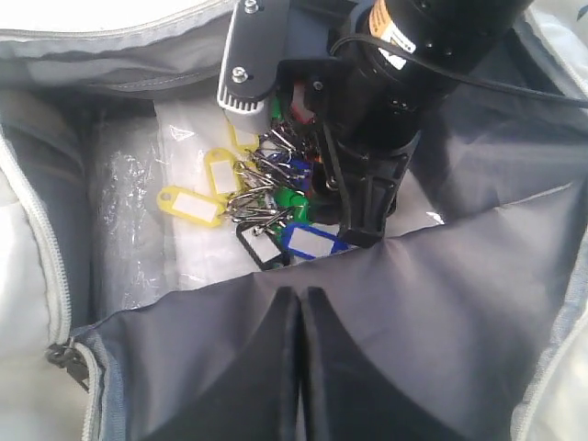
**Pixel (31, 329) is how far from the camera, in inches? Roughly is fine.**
7

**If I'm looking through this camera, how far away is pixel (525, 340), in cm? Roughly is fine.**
24

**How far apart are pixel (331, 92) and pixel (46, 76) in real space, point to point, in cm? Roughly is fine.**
18

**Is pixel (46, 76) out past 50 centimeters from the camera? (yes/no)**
No.

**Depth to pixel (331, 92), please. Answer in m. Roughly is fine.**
0.23

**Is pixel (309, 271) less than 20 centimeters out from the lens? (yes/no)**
No.

